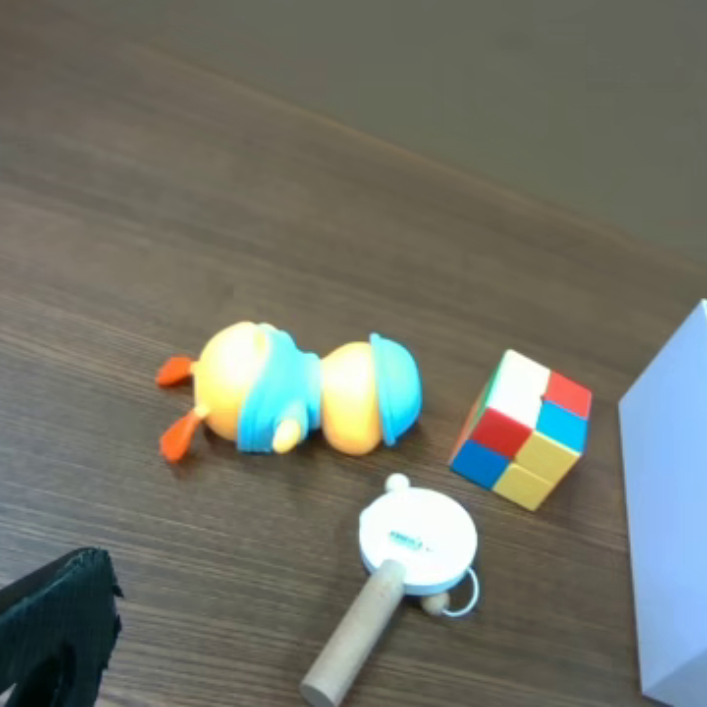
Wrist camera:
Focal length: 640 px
Operator: If the blue-and-orange toy were pushed directly away from the rattle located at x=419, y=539, would it move to the left or right in the image?
Robot: Left
Operator: If a right-to-left scan line sweeps across the photo, does it pass the gripper before or after the blue-and-orange toy?
Robot: Before
Operator: If the colour cube located at x=525, y=431 drifted to the left in the image, would it gain clearance from the wooden handle?
Robot: No
Operator: Should a hand pushing the colour cube located at x=525, y=431 toward the gripper rest on its left side, camera's view?
Robot: No
